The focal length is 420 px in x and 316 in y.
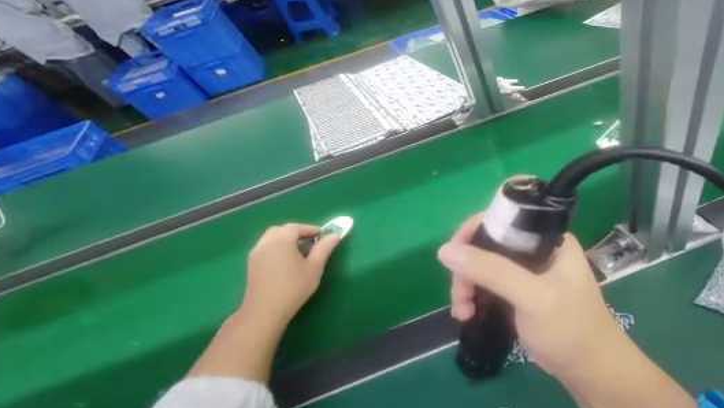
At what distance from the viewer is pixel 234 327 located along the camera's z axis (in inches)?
15.79

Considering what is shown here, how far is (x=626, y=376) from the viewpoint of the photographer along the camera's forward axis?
7.66 inches

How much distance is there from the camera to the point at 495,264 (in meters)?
0.20

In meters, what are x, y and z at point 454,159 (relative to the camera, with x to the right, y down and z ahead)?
(0.130, -0.082, 0.578)

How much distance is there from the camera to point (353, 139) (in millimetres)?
668

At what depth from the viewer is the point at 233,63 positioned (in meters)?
3.25

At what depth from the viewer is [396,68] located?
2.710ft

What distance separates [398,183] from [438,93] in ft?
0.83

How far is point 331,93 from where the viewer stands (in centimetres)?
82.9

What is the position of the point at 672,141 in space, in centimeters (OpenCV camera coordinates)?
(17.5, -4.5, 20.9)

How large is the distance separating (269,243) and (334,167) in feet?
0.74

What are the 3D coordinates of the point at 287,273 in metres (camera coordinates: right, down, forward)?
(-0.067, 0.085, 0.443)

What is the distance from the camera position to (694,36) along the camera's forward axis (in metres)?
0.15

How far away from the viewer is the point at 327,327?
482 mm
